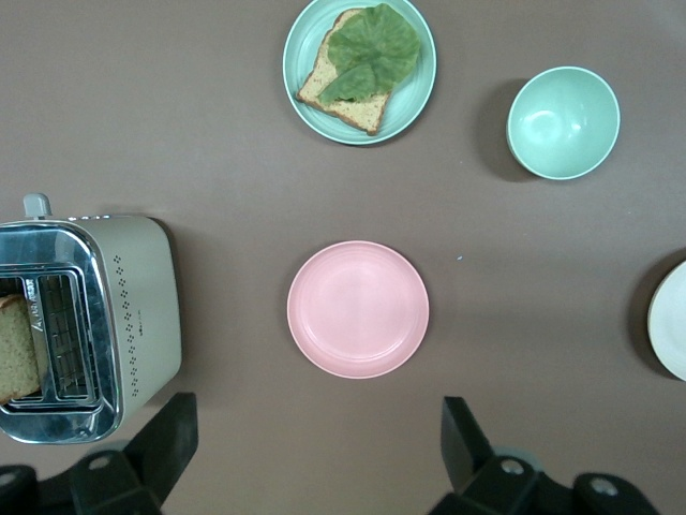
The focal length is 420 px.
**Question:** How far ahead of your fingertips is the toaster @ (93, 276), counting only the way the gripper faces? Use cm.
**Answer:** It's 27.4 centimeters.

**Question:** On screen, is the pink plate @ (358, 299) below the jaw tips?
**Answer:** No.

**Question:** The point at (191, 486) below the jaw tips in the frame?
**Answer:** Yes.

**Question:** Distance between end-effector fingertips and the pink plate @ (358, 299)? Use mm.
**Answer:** Around 435 millimeters, I'd say.

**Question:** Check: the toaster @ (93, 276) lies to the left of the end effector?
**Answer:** Yes

